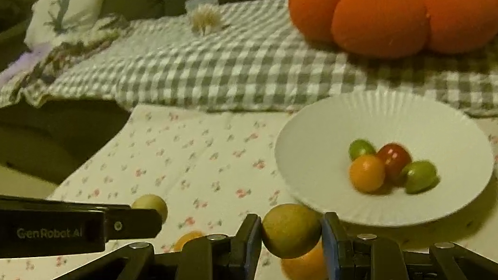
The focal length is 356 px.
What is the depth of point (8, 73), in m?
0.870
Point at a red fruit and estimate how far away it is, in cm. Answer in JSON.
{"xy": [394, 158], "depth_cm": 31.4}
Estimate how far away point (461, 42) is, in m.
0.402
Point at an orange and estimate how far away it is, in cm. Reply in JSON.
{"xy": [368, 172], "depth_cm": 30.7}
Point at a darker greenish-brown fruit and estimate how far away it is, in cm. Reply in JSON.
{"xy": [291, 231], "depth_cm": 12.5}
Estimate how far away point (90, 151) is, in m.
0.722
